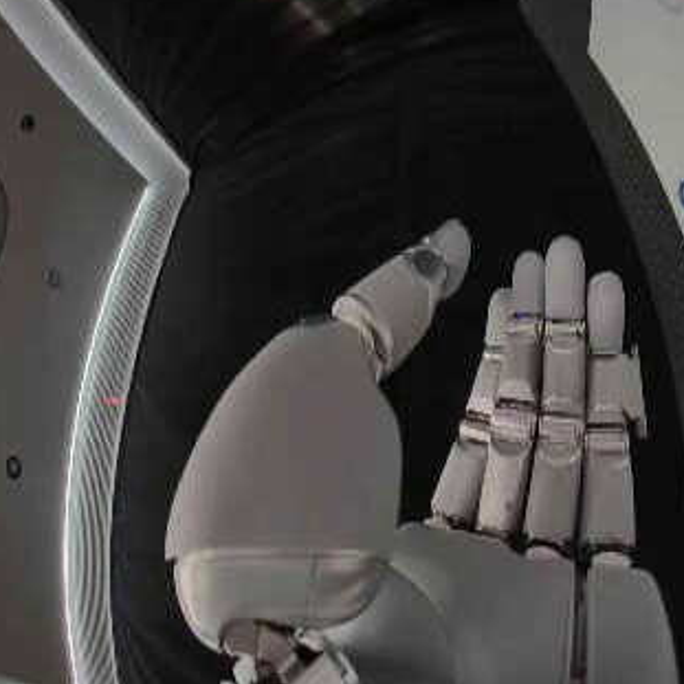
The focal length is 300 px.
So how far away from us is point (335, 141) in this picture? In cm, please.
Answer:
100.8 centimetres
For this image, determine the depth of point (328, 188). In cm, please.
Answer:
94.7 centimetres
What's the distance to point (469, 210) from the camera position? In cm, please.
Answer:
65.8 centimetres
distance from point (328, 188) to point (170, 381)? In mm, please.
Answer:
869 millimetres
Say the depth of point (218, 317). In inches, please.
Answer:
42.0 inches
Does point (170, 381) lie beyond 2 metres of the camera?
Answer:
No
